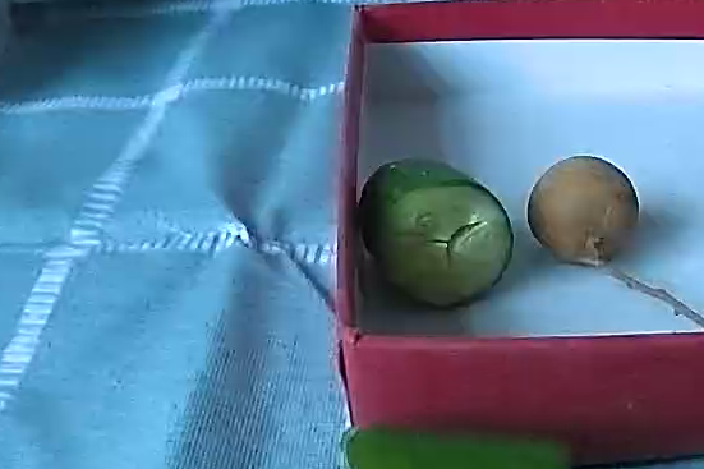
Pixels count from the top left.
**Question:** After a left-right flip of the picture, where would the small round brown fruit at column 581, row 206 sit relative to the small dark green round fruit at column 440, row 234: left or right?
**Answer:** left

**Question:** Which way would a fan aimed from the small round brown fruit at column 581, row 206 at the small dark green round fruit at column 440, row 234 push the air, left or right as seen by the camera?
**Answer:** left

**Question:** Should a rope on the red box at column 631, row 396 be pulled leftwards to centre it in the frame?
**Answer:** yes

